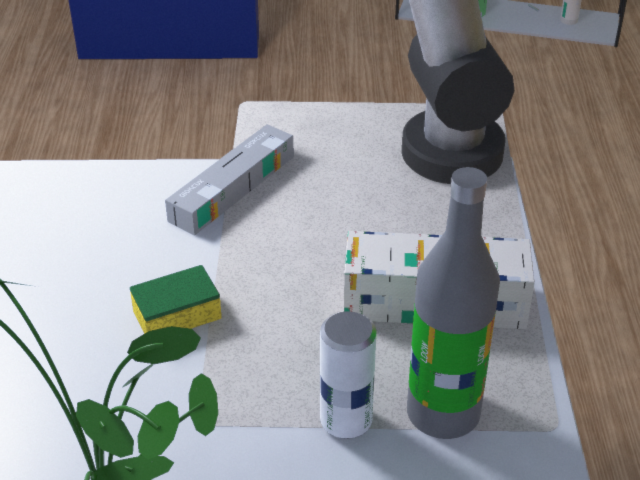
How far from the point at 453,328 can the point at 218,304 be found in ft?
1.04

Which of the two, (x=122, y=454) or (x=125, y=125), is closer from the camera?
(x=122, y=454)

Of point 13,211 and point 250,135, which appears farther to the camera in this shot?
point 250,135

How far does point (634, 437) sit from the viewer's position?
2035 mm

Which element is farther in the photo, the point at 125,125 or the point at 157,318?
the point at 125,125

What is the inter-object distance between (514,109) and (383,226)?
1.57m

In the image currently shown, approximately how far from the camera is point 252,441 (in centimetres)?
111.0

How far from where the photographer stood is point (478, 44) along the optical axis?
133.0 cm

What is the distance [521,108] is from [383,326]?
5.677ft

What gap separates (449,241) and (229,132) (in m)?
1.84

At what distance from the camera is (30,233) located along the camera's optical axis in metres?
1.35

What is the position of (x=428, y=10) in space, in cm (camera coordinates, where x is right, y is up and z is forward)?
(12.6, 26.6, 128.6)

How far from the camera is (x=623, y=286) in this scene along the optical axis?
234.2 cm

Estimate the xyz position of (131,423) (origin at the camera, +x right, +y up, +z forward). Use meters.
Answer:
(-0.192, -0.187, 1.128)

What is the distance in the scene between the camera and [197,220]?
4.396ft

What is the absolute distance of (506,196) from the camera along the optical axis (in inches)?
55.39

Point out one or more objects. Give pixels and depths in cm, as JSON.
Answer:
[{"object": "bottle", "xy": [454, 318], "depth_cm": 100.1}, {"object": "sponge", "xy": [176, 300], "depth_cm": 120.8}]

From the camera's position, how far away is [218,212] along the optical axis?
1371 millimetres
